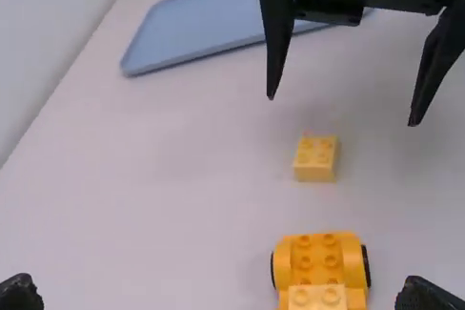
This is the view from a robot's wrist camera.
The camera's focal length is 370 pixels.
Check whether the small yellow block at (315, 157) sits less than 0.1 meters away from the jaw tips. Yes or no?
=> No.
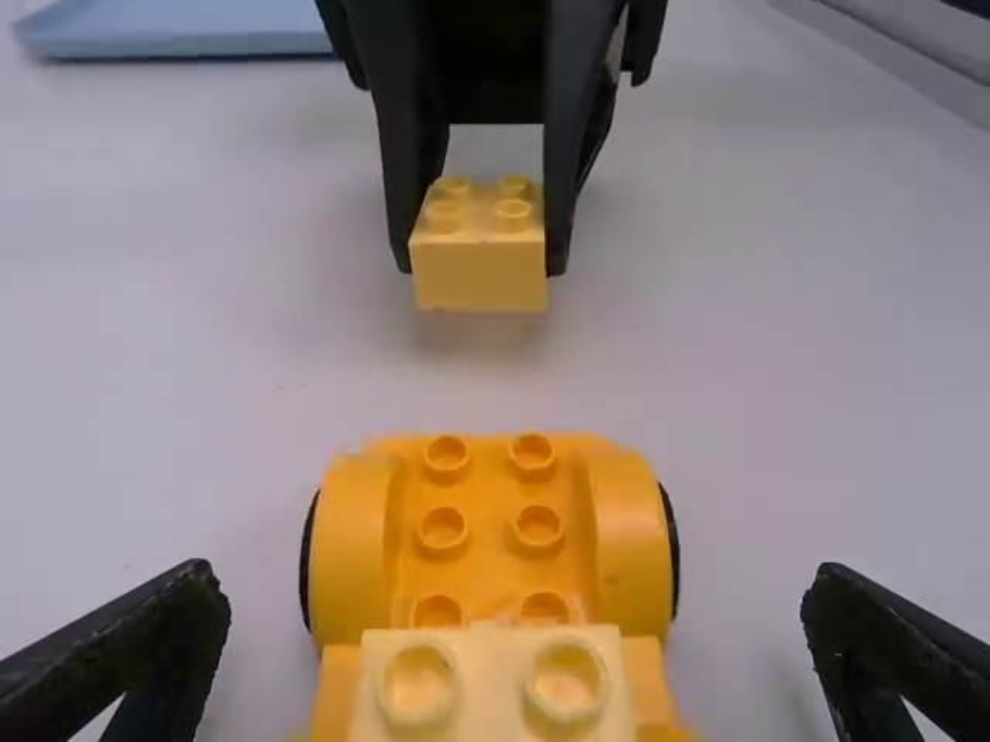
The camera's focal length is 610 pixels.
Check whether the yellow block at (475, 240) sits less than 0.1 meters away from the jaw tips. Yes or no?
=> Yes.
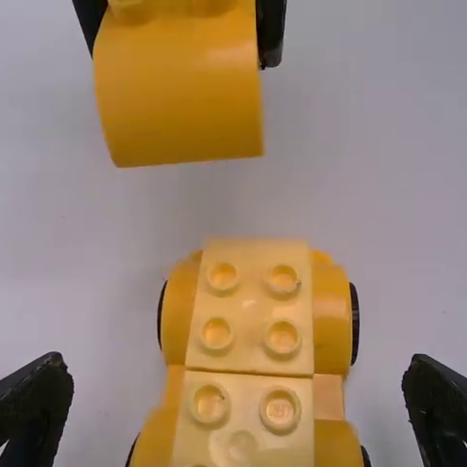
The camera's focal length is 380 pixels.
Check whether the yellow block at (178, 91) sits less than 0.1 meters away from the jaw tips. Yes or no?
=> Yes.
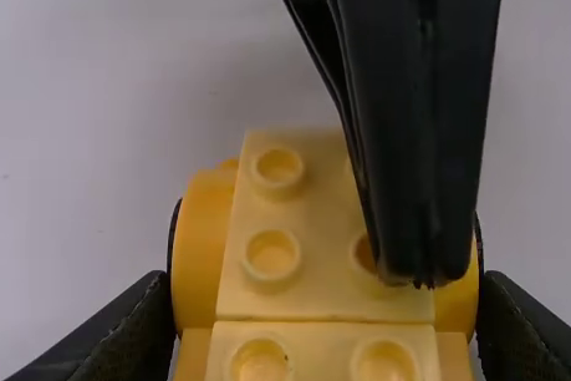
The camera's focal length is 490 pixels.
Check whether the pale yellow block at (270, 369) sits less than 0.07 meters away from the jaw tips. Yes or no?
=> Yes.
